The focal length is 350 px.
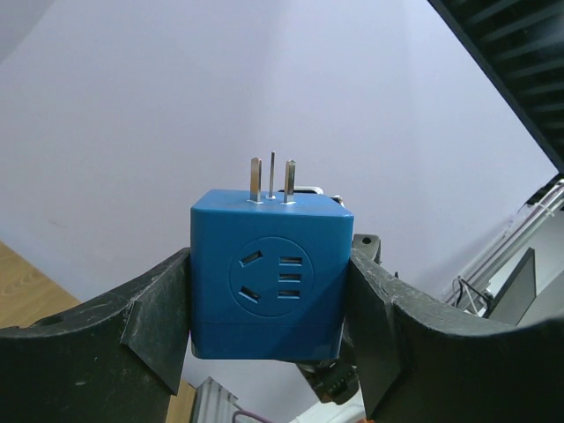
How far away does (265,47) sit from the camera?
0.686 m

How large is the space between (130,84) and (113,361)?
72.8 cm

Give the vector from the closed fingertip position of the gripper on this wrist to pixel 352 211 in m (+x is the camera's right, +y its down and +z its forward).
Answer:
(0.157, -0.028, 0.615)

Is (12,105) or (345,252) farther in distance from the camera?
(12,105)

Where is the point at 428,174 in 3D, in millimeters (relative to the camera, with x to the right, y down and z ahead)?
(321, -93, 766)

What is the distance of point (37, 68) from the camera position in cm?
66.1

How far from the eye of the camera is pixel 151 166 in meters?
0.714

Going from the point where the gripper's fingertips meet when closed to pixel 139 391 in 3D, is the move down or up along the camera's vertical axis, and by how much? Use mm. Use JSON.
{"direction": "down", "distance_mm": 29}

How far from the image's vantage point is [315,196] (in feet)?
0.510

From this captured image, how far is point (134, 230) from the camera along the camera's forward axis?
735 millimetres

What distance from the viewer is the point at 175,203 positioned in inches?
28.82

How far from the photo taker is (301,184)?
0.745 meters

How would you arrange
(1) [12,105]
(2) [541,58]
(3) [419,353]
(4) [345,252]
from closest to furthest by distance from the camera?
(3) [419,353] < (4) [345,252] < (1) [12,105] < (2) [541,58]

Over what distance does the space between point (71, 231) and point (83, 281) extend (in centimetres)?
11.2

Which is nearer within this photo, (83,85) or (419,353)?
(419,353)

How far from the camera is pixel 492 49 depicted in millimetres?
2409

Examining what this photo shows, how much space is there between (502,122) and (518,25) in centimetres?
193.9

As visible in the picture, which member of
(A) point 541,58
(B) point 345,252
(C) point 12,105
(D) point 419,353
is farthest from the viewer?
(A) point 541,58

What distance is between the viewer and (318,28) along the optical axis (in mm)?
687

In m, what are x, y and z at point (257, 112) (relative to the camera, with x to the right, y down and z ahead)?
(-0.055, -0.214, 0.708)

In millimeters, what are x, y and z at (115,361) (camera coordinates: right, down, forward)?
(-37, 32, 76)

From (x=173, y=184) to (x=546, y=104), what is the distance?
105.37 inches

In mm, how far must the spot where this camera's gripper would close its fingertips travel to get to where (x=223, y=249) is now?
34

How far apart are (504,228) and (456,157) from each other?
0.217 meters

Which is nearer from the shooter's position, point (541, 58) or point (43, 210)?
point (43, 210)

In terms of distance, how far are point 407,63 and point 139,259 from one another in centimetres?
70.6

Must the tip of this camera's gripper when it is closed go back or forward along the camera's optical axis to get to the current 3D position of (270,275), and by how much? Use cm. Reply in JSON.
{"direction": "back", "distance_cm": 2.7}
